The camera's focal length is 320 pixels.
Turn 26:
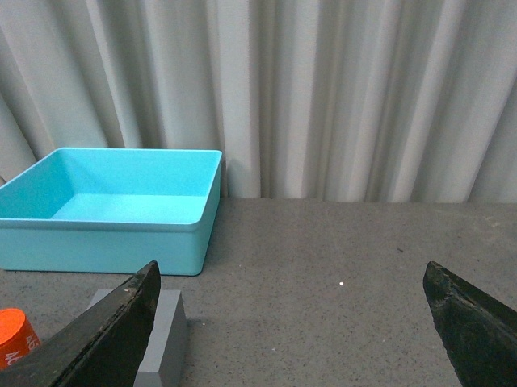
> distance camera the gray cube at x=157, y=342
288 millimetres
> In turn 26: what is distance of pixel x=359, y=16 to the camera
516 millimetres
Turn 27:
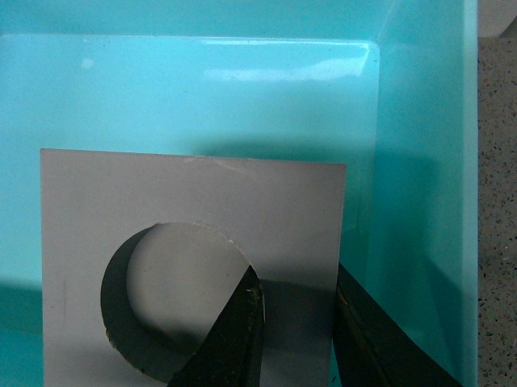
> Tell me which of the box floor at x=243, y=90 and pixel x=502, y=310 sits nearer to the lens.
pixel x=502, y=310
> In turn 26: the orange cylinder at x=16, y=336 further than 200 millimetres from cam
yes
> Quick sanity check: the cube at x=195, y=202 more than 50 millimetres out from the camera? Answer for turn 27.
yes
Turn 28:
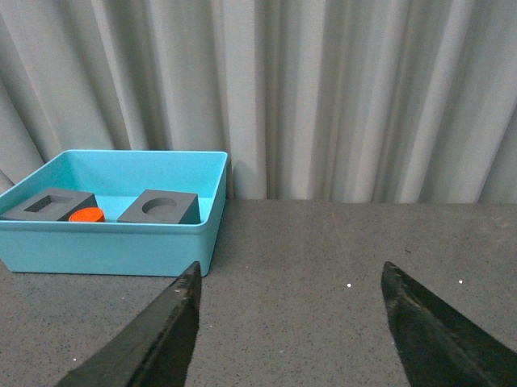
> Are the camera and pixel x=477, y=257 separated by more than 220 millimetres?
yes
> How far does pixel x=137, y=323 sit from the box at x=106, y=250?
414 millimetres
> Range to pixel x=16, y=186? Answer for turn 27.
227 millimetres
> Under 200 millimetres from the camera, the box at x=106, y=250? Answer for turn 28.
no
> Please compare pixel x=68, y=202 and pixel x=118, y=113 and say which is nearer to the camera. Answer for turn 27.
pixel x=68, y=202
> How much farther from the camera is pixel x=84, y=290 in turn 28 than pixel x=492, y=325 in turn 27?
272 millimetres
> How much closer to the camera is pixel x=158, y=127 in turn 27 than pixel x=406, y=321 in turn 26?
180 millimetres
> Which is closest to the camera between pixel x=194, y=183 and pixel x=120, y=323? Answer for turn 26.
pixel x=120, y=323
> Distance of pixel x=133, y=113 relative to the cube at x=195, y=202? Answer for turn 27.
167 millimetres
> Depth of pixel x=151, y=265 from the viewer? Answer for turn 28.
452 millimetres
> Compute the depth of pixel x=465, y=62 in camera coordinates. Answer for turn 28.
539 millimetres
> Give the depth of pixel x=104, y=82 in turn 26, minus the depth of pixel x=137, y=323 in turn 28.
507 millimetres
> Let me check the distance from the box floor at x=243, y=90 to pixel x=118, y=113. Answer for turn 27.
91 millimetres
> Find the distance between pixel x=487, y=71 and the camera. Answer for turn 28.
543 millimetres
